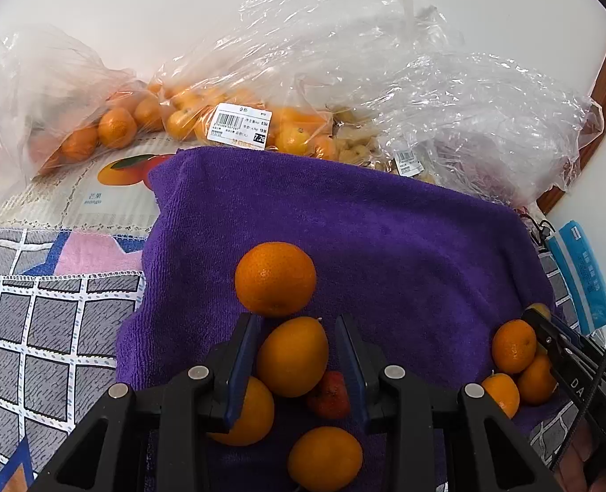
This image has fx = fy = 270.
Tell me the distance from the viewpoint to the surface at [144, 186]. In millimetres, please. Roughly 182 millimetres.
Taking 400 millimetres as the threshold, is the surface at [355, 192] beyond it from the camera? No.
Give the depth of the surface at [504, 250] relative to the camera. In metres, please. It's 0.233 metres away.
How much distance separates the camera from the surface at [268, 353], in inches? 4.2 inches from the camera.
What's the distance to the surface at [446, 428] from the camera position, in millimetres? About 61 millimetres.
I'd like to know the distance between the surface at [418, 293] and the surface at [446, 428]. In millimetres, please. Approximately 126 millimetres.
